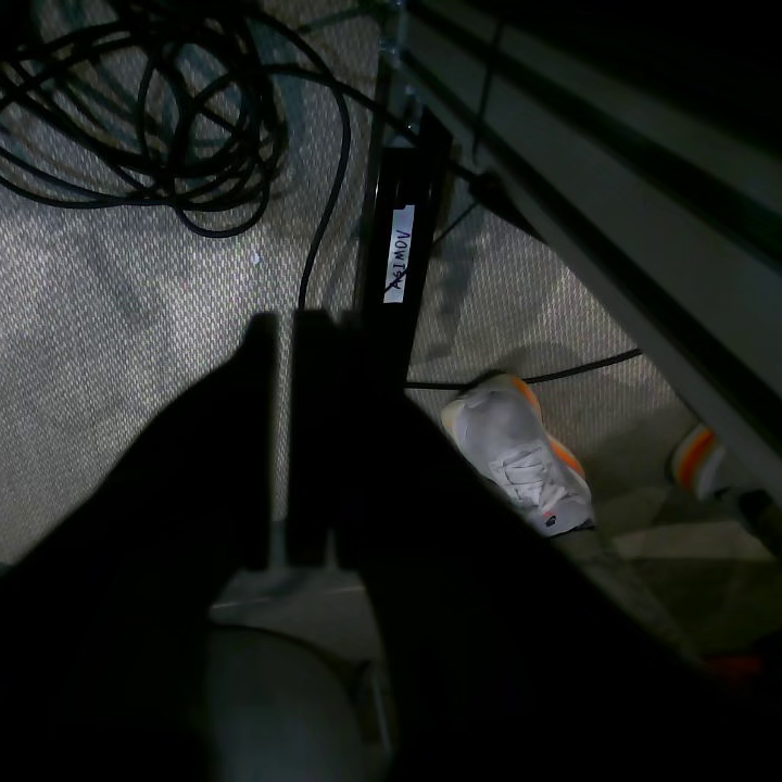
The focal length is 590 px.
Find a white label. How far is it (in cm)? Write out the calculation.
Position in the image: (402, 218)
Edge pixels: (393, 302), (404, 206)
Span in pixels = √((404 − 393)² + (302 − 206)²) = 97 px
True span ≈ 10.3 cm
Distance from the camera = focal length × true span / span in pixels = 590 × 10.3 / 97 = 62.6 cm
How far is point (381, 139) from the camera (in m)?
0.554
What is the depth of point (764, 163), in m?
0.145
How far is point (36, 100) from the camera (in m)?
0.558
